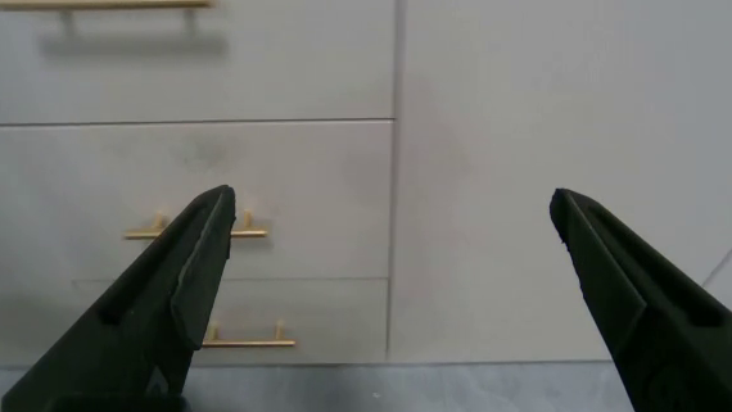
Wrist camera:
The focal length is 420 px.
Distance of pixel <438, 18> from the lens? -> 32.8 centimetres
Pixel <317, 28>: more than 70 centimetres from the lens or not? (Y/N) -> N
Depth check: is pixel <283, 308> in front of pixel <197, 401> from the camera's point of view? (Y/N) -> Y
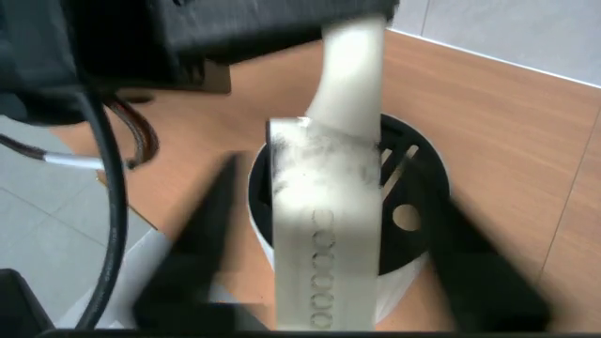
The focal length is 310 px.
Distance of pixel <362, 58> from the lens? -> 10.1 centimetres
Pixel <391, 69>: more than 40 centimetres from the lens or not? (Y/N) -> Y
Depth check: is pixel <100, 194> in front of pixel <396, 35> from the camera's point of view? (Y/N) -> N
